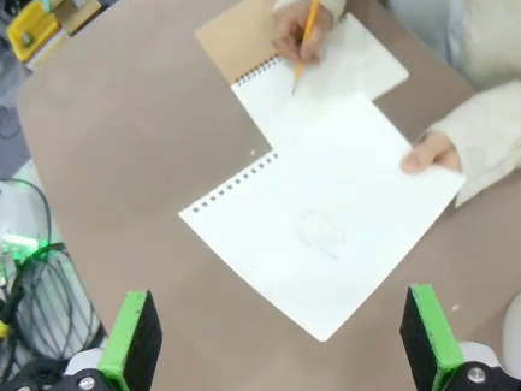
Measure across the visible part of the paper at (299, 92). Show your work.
Actual size ≈ 21.0 cm
Endpoints: (253, 120), (382, 44)
Apparent size = √((382 - 253)² + (120 - 44)²) = 150 px
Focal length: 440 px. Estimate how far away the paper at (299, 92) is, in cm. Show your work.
Distance = focal length · actual size / apparent size = 440 · 21.0 / 150 = 61.6 cm
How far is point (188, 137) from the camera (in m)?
0.589
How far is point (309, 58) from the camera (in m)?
0.566
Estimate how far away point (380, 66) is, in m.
0.579
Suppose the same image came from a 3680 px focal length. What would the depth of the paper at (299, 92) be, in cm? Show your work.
Distance = focal length · actual size / apparent size = 3680 · 21.0 / 150 = 515.2 cm
